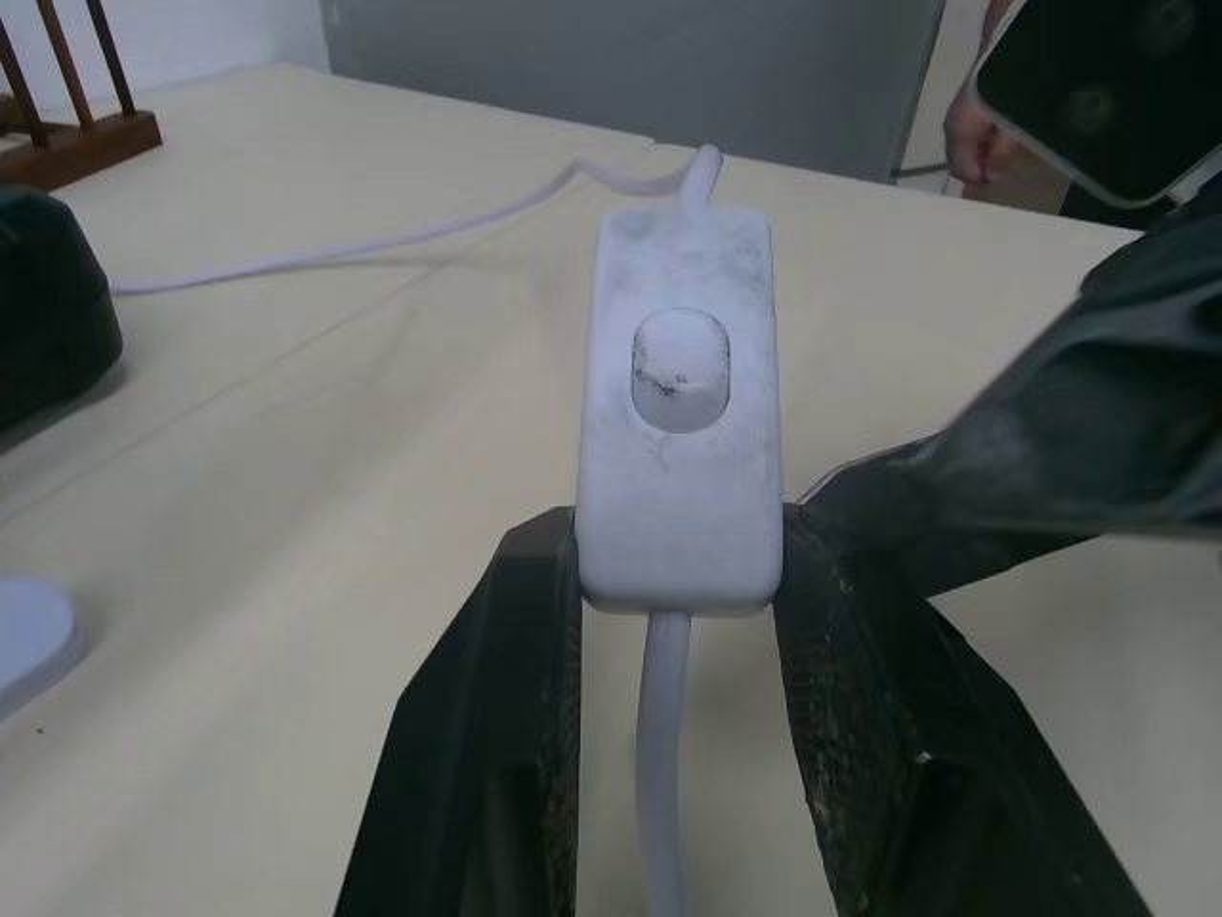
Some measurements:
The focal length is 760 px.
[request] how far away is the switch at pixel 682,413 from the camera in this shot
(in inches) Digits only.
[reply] 3.4
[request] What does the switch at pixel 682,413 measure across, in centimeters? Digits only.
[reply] 1.1
